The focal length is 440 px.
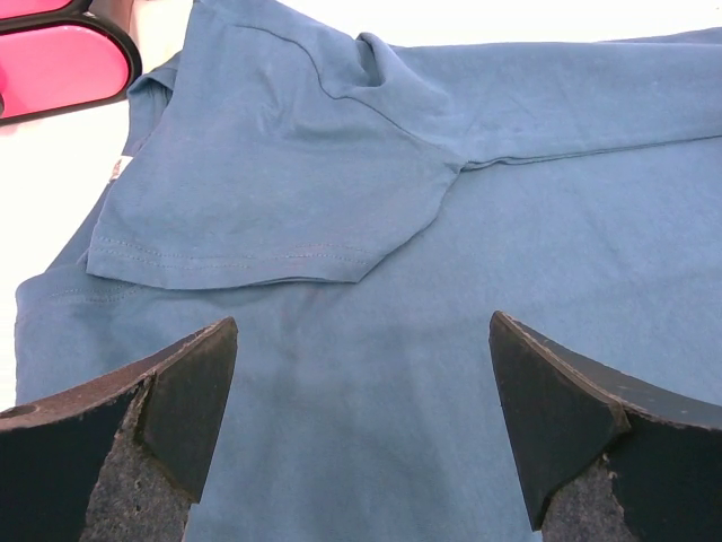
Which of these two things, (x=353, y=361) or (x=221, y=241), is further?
(x=221, y=241)

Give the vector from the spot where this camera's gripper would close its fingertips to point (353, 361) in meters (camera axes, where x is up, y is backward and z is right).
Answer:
(-0.026, -0.074, -0.005)

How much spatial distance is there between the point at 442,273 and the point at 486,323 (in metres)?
0.037

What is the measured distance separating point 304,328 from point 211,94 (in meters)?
0.171

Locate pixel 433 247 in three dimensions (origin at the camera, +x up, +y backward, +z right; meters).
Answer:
(0.015, -0.258, 0.038)

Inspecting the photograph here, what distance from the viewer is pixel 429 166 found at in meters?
0.289

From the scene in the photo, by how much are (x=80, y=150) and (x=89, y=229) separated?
0.072 metres

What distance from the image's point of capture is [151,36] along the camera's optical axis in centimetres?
36.1

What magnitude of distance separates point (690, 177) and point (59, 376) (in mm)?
387

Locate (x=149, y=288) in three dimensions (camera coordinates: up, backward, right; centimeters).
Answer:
(-0.9, -24.6, -12.2)

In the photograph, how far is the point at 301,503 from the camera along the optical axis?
0.629 ft

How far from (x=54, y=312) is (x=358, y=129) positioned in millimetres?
210

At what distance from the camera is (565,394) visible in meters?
0.093

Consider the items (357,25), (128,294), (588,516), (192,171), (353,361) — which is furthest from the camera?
(357,25)

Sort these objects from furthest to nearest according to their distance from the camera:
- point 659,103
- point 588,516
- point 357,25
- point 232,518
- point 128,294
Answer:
1. point 357,25
2. point 659,103
3. point 128,294
4. point 232,518
5. point 588,516

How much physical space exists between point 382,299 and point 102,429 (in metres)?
0.176

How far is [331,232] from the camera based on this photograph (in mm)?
264

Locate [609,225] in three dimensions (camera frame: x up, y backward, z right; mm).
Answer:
(29, -265, 146)

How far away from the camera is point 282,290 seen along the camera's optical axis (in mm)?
244

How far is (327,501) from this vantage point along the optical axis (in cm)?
19.2

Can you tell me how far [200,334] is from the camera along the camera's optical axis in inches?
4.87

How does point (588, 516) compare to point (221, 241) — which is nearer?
point (588, 516)

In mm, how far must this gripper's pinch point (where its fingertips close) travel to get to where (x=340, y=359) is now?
80

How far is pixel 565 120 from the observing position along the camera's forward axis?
1.023 feet

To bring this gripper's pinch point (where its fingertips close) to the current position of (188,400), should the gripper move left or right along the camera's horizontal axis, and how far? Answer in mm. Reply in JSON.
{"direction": "left", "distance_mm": 42}

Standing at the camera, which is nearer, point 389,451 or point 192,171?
point 389,451

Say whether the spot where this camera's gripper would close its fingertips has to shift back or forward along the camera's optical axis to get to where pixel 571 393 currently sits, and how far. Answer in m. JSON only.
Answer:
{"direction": "back", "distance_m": 0.058}
